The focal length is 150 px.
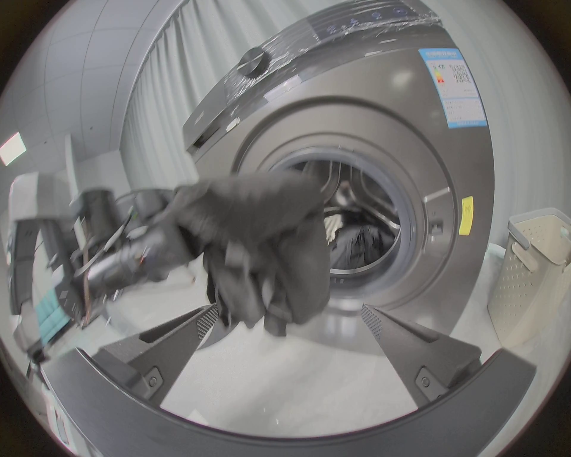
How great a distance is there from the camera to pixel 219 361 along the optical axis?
0.508 metres

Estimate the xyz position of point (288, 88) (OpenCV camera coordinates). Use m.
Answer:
(0.003, -0.206, 0.181)

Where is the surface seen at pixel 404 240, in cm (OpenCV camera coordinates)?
(18.4, 2.1, 20.6)

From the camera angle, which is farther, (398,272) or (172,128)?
(172,128)

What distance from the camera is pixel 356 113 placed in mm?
165

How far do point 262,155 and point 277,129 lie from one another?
0.187 feet

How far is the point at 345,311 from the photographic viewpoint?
0.336 meters

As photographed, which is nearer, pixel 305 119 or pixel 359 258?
pixel 305 119

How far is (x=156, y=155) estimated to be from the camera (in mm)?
1401

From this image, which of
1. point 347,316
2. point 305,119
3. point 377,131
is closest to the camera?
point 377,131

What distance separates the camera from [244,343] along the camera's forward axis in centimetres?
58.5

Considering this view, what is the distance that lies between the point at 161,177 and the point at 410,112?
7.374ft

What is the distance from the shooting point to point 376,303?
0.917 feet

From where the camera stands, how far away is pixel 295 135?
0.223 m

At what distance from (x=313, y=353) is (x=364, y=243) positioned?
442mm

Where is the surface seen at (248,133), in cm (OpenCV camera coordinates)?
(-6.9, -17.2, 25.3)

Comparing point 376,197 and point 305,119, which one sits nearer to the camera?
point 305,119

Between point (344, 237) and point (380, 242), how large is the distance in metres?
0.099

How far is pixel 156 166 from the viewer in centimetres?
150.4

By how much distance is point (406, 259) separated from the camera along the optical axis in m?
0.215

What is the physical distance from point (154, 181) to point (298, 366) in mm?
2526

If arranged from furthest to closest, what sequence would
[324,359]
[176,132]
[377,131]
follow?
[176,132] > [324,359] > [377,131]

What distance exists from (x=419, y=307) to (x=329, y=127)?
36.4cm
